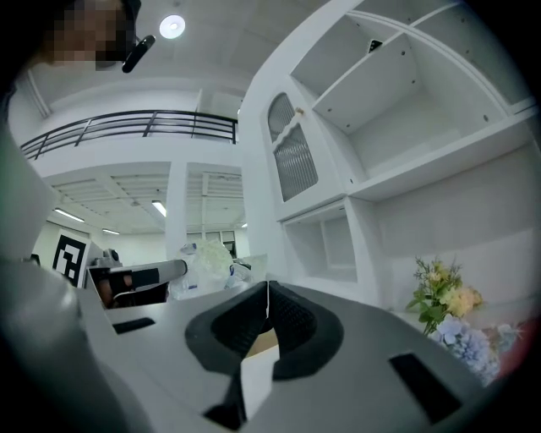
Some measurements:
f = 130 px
Depth check: which is nearer the camera, the surface at (274,256) or the surface at (314,310)? Answer in a sentence.
The surface at (314,310) is nearer.
Guess how far the surface at (223,167) is from the lens. Tell me briefly.
Around 68.1 inches.
6.8 inches — is the surface at (338,116) closer than that to the camera? Answer yes or no.
no
For this image, is the camera closer to the surface at (237,138) or not, when compared with the surface at (180,189)? Answer yes or no.
no
